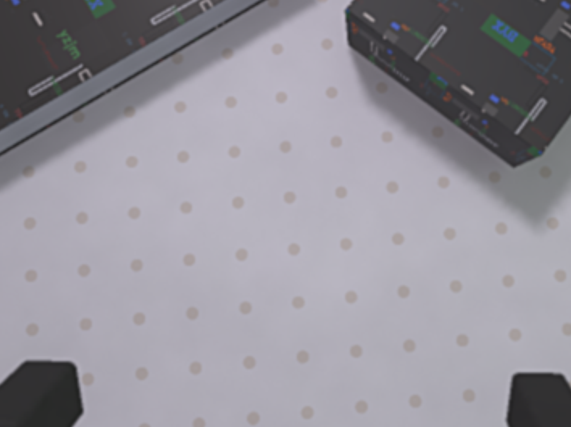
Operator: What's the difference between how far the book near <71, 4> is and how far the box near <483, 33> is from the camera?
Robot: About 5.5 centimeters.
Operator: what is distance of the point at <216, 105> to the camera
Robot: Roughly 26.5 centimeters from the viewpoint.
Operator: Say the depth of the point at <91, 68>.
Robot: Roughly 25.3 centimeters from the viewpoint.
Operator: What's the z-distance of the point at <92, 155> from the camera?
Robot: It's 27.4 centimeters away.
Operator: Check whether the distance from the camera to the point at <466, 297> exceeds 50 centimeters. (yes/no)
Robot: No
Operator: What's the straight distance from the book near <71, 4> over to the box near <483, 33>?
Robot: Approximately 20.4 centimeters.
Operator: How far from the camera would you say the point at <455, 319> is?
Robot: Looks like 23.8 centimeters.
